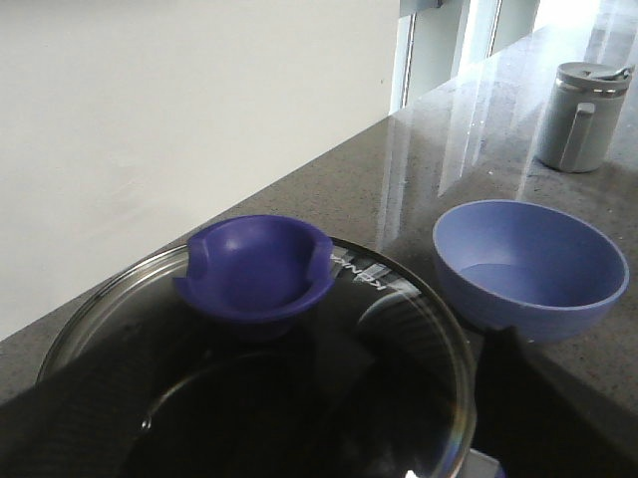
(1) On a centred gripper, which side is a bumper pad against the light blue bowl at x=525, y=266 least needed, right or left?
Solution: left
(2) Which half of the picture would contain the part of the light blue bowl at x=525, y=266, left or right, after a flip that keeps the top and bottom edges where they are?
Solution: left
